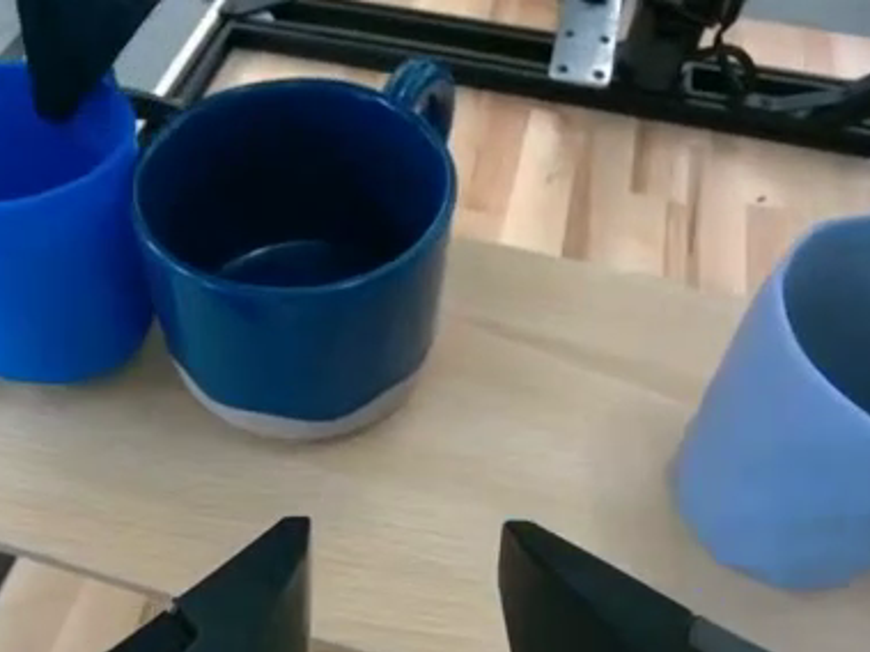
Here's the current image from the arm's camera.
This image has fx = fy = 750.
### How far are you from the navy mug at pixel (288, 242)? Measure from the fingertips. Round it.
Roughly 0.24 metres.

